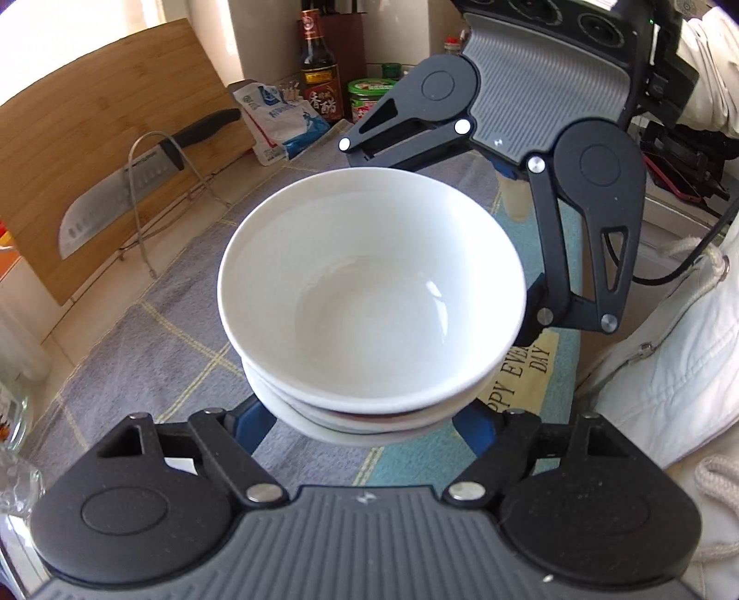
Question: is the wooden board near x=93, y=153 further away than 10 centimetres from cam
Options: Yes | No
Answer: Yes

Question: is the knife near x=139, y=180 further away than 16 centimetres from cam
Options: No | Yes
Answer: Yes

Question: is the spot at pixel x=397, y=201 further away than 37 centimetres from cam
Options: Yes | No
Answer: No

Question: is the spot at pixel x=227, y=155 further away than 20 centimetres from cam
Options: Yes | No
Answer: Yes

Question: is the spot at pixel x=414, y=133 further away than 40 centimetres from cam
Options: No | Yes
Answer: No

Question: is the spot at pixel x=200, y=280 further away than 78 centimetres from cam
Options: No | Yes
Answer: No

